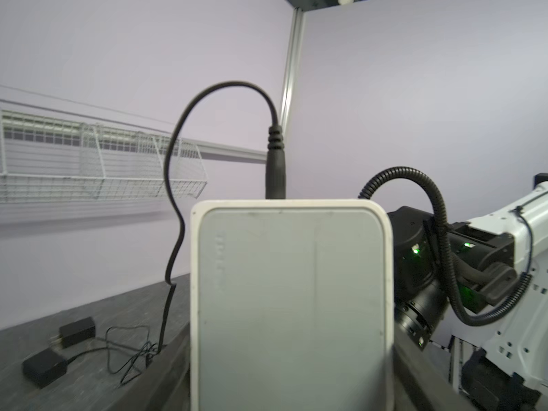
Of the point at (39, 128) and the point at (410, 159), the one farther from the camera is the point at (410, 159).
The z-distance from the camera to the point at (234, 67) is 76.5 cm.
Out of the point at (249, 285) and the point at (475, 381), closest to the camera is the point at (249, 285).
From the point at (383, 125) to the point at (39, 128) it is 86.8 cm.
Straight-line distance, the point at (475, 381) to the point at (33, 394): 69.1 cm.
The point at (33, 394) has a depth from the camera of 37.8 cm.
